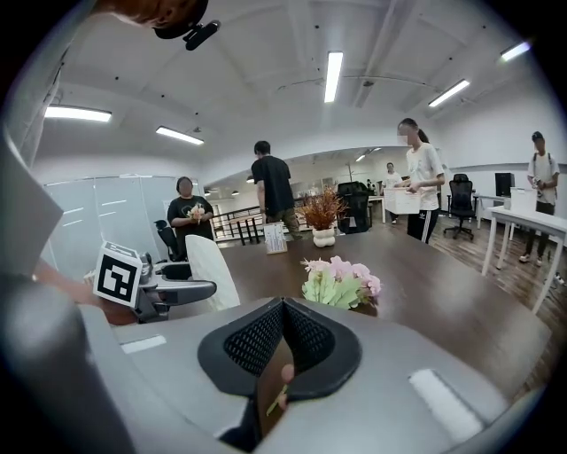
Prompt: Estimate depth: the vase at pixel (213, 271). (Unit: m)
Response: about 0.215 m

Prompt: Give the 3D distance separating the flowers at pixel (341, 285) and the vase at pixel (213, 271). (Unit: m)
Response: about 0.222 m

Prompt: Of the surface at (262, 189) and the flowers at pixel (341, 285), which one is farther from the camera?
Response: the surface at (262, 189)

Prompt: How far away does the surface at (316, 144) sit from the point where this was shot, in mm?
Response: about 3064 mm

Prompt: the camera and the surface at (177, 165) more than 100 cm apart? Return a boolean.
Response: true

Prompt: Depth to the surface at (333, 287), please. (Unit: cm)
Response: about 20.6 cm

